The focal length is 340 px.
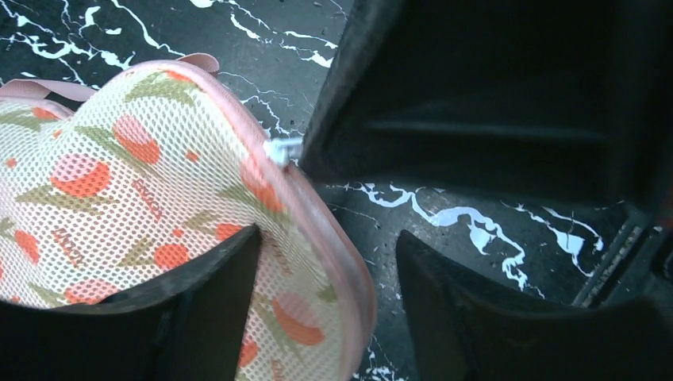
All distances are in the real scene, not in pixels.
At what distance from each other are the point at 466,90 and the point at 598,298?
0.247m

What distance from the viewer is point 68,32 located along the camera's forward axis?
9.56 inches

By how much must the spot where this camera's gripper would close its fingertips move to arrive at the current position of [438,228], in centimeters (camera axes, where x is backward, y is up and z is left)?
(-8.6, -0.5, -7.6)

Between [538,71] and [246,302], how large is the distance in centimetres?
11.3

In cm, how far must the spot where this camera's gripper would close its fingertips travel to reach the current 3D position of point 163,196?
7.4

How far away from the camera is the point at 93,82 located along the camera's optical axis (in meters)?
0.242

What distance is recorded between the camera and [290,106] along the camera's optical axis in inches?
9.41

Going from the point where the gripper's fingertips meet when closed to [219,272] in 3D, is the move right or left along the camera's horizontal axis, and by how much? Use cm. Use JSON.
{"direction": "left", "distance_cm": 3.0}

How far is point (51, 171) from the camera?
0.156 metres

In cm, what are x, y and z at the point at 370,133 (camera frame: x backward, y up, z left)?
(-8.3, 1.5, -1.0)

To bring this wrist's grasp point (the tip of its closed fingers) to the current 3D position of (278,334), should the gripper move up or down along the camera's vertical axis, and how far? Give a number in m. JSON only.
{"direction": "down", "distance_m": 0.044}

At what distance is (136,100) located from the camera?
0.437 feet

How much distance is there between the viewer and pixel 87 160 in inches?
5.95

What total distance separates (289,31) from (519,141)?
210 millimetres

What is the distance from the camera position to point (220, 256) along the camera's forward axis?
10.6cm

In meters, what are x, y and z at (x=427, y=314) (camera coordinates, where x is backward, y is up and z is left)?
(-0.098, -0.035, -0.028)

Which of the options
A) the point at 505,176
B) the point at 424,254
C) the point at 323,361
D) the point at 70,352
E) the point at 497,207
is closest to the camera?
the point at 70,352

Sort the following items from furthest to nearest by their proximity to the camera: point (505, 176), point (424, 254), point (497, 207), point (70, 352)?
point (497, 207), point (424, 254), point (505, 176), point (70, 352)

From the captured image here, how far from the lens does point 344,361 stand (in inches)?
5.66

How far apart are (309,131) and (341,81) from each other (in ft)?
0.083

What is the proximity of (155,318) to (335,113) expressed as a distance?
0.056 meters

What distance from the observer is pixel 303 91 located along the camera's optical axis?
0.239 m

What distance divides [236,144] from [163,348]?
0.067 meters

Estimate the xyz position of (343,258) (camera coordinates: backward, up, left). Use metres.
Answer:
(-0.120, -0.022, -0.004)

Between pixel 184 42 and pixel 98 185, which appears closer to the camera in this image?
pixel 98 185

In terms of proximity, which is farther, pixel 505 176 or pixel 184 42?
pixel 184 42
